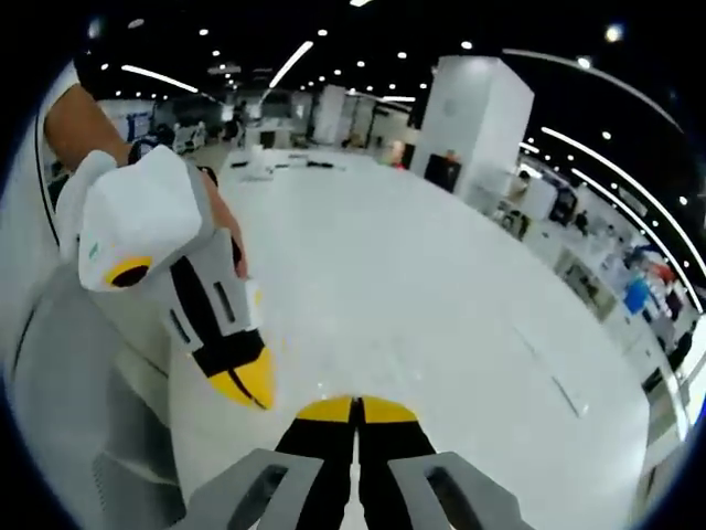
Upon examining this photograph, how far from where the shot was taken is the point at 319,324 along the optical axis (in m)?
0.301

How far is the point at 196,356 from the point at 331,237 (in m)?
0.368

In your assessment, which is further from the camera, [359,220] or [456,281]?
[359,220]

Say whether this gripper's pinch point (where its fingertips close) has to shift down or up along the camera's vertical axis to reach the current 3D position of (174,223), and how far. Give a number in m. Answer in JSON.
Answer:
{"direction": "up", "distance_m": 0.081}

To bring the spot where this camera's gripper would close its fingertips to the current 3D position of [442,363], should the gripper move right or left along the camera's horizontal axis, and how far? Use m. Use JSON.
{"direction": "right", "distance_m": 0.106}

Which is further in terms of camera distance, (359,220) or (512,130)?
(512,130)

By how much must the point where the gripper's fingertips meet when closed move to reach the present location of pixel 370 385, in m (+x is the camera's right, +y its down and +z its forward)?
(0.008, 0.062, 0.117)

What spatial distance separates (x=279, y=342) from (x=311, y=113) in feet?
17.459

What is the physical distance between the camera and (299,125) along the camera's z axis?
13.471 ft

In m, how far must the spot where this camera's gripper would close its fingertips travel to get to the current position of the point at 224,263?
0.106

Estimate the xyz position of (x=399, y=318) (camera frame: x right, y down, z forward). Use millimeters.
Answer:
(67, 54, 329)

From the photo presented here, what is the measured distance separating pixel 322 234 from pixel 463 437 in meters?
0.429

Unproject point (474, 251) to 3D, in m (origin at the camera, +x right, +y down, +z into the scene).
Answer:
(0.311, -0.077, 0.538)

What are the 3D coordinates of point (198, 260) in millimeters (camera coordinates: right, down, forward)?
(-87, -12, 111)

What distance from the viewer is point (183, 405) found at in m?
0.176

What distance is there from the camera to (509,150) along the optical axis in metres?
1.902

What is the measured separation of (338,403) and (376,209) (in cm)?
58.6

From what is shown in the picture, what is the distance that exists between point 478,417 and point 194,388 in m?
0.333

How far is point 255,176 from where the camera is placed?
0.732 metres

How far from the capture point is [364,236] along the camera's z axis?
0.489 m

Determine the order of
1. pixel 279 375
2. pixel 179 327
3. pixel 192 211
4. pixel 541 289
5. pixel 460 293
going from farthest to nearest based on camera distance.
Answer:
1. pixel 541 289
2. pixel 460 293
3. pixel 279 375
4. pixel 179 327
5. pixel 192 211

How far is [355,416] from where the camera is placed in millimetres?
92

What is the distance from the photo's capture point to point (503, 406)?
23.0 centimetres

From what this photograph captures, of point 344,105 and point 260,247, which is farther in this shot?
point 344,105

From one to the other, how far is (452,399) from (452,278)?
0.819 ft

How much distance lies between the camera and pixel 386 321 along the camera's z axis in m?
0.321

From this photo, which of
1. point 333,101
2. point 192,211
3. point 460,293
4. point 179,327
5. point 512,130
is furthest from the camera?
point 333,101
